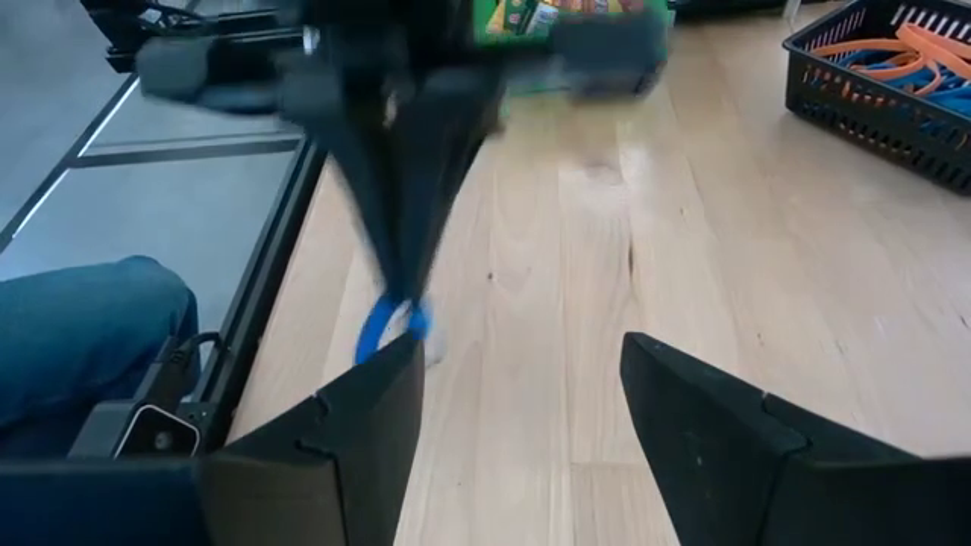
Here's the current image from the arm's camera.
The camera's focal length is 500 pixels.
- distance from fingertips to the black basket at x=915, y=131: 33 centimetres
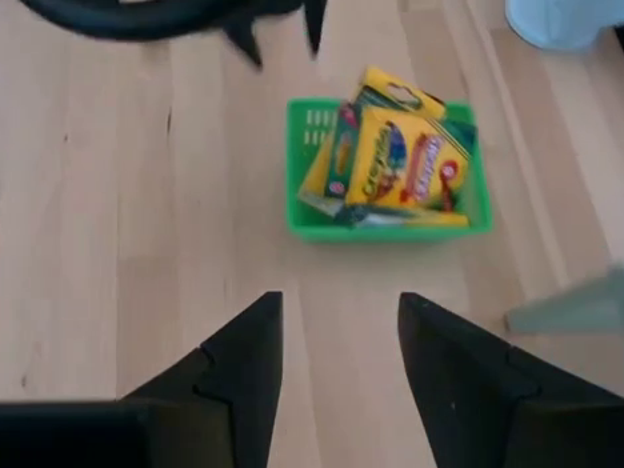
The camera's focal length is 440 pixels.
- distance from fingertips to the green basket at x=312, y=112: 24 centimetres
